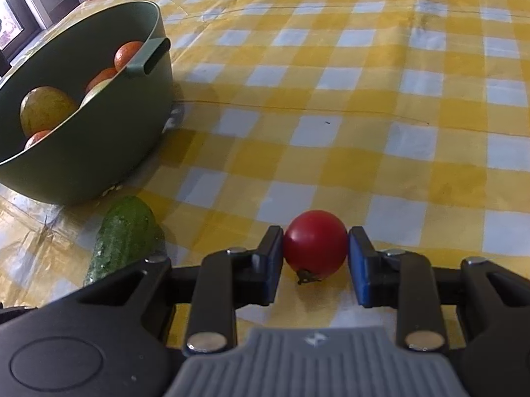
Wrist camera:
Would pulling the small red tomato at pixel (315,239) toward the cucumber mean dragging it to the right in the image?
no
Suppose this picture is shown in an ordinary, unmirrored preview. Does the small red tomato at pixel (315,239) appear on the right or left side of the cucumber?
right
